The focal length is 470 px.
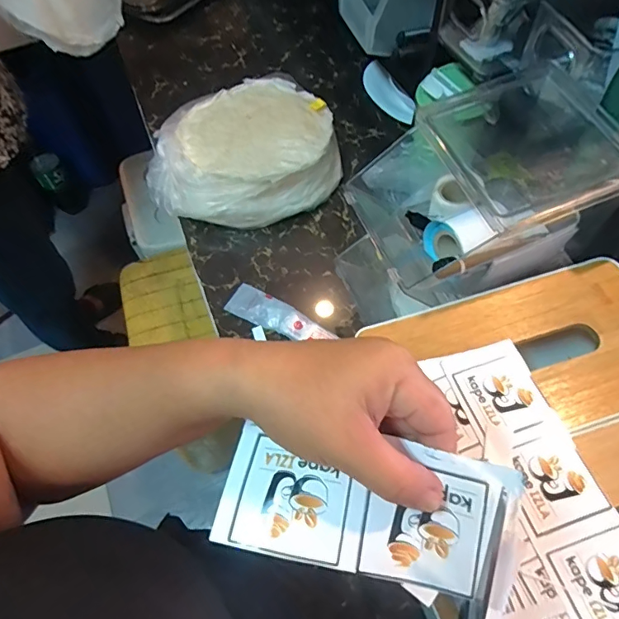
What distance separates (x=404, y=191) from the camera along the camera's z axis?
620 millimetres

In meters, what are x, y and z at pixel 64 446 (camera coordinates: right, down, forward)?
(-0.129, 0.072, 0.244)

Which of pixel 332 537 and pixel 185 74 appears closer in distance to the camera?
pixel 332 537

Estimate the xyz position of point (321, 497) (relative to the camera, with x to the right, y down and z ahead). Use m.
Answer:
(0.006, 0.088, 0.218)

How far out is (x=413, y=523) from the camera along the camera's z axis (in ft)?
0.71

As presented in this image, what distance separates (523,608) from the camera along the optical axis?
0.907 feet

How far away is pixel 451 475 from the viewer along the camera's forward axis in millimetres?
212

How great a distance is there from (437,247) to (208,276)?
0.30 meters

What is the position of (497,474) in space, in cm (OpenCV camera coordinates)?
(8.2, 7.2, 20.4)

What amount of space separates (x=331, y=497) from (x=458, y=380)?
0.17 metres

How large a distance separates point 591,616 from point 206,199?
21.66 inches

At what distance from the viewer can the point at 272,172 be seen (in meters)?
0.59

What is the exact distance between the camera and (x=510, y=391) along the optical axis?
0.35m

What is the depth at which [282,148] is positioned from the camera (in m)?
0.63

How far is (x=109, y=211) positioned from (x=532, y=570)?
6.138ft

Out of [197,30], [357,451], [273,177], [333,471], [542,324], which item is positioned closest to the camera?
[357,451]

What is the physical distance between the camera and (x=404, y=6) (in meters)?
0.64

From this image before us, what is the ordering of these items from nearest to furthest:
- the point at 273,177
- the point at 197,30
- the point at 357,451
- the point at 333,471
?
the point at 357,451 → the point at 333,471 → the point at 273,177 → the point at 197,30

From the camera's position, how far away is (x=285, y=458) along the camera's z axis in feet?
0.76

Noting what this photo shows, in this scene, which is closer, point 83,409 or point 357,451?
point 357,451

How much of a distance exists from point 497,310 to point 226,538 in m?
0.28

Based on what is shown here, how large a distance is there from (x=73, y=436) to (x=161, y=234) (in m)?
0.92
